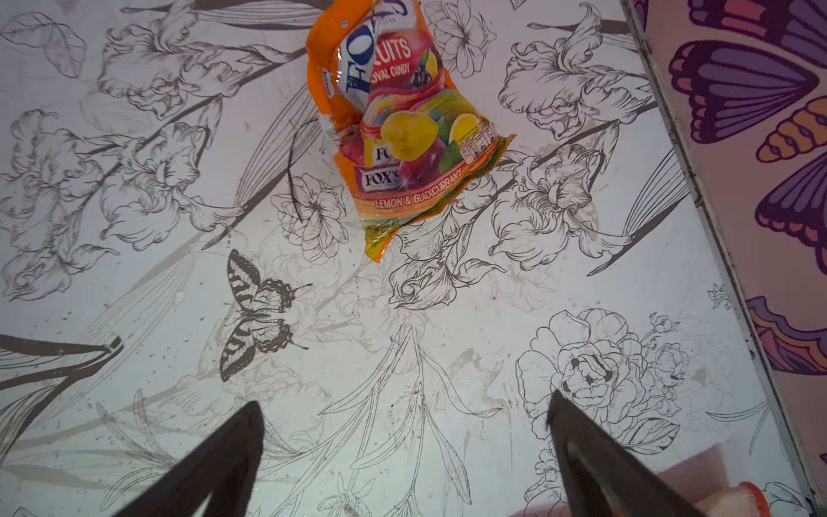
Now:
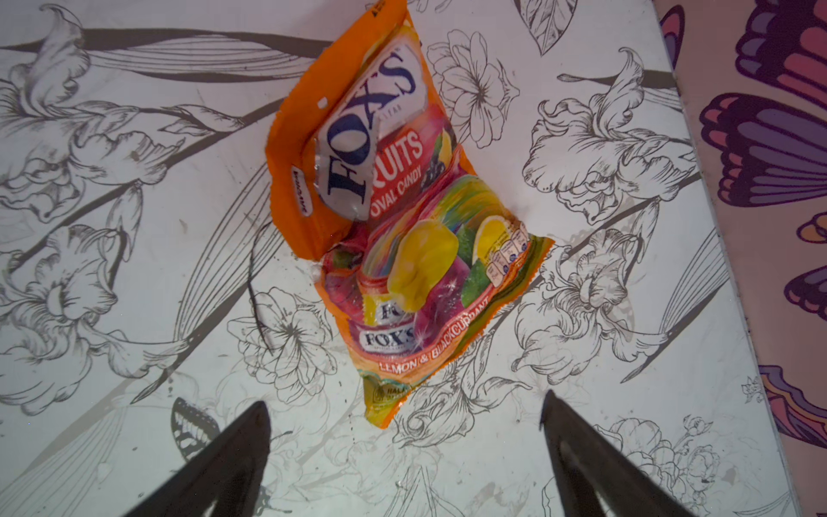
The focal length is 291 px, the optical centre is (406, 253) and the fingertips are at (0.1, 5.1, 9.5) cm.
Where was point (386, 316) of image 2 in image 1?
[380, 158]
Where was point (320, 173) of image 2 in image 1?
[341, 75]
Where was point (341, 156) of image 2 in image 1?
[355, 59]
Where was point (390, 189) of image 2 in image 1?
[384, 68]
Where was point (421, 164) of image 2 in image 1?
[409, 63]
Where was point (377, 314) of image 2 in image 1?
[374, 155]
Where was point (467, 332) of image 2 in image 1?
[444, 196]
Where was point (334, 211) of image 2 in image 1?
[350, 103]
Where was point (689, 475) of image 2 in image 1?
[657, 369]
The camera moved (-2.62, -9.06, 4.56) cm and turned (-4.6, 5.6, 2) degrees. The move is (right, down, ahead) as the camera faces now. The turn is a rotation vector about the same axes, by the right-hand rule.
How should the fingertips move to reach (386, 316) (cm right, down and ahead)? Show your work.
Match in image 1: (380, 158)
Lens distortion: small
Without the rotation = (380, 158) rotated by (4.6, -5.6, -2) degrees = (346, 131)
Parallax in y = 131 - 316 = -185 px
Pixels from centre = 131 - 253 = -122 px
Depth = (focal length · move down - pixels from centre · move ahead) / parallax = (291 · (-9.06) - (-122) · 4.56) / (-185) = (-2636.46 - (-556.32)) / (-185) = -2080.14 / (-185) = 11.2 cm
Right of the camera = (x - centre x) · depth / focal length = (386 - 406) · 11.2 / 291 = -0.8 cm
Down from the camera = (y - centre y) · depth / focal length = (316 - 253) · 11.2 / 291 = 2.4 cm
From the fingertips = (right, down, depth) - fingertips = (-0.8, 2.4, 11.2) - (0.1, 5.1, 9.5) = (-0.9, -2.7, 1.7) cm
Would the fingertips close on that exact spot? no
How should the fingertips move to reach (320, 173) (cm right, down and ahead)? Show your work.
Match in image 1: (341, 75)
Lens distortion: small, but non-square pixels can throw off triangulation
Estimated depth ≈ 12.8 cm
Right of the camera ≈ -3.8 cm
Down from the camera ≈ -3.3 cm
From the fingertips = (right, down, depth) - fingertips = (-3.8, -3.3, 12.8) - (0.1, 5.1, 9.5) = (-3.9, -8.4, 3.3) cm
Would the fingertips close on that exact spot? no
